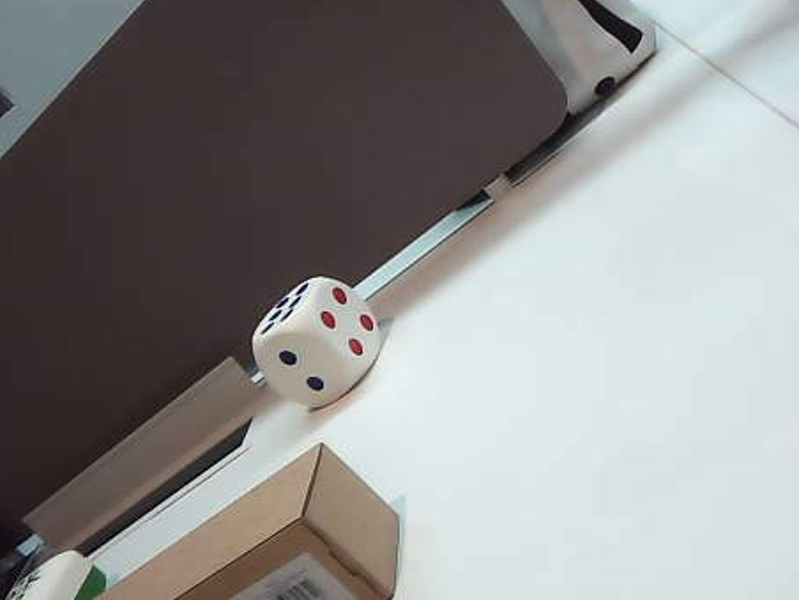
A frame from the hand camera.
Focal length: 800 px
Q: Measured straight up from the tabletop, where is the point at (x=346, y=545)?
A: Relative to the tabletop, the height of the point at (x=346, y=545) is 37mm.
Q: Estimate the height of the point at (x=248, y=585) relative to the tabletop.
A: Measured up from the tabletop, the point at (x=248, y=585) is at 50mm.
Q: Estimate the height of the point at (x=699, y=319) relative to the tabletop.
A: Relative to the tabletop, the height of the point at (x=699, y=319) is 0mm.
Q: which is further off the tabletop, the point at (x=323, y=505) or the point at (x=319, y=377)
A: The one that's higher is the point at (x=323, y=505).
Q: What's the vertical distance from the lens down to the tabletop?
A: The camera is 223mm above the tabletop.
